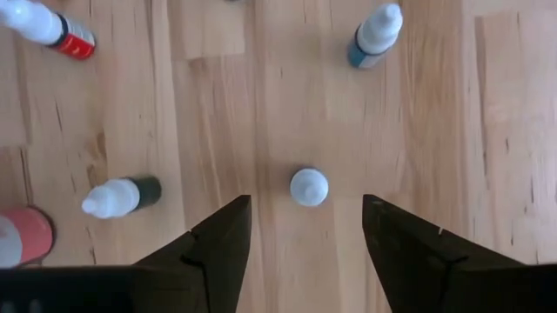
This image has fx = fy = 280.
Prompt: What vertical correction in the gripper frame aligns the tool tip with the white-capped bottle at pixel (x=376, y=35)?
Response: up 6.3cm

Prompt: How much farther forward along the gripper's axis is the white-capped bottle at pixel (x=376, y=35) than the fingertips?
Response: about 4.0cm

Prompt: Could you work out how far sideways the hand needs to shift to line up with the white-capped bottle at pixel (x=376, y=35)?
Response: right 3.1cm

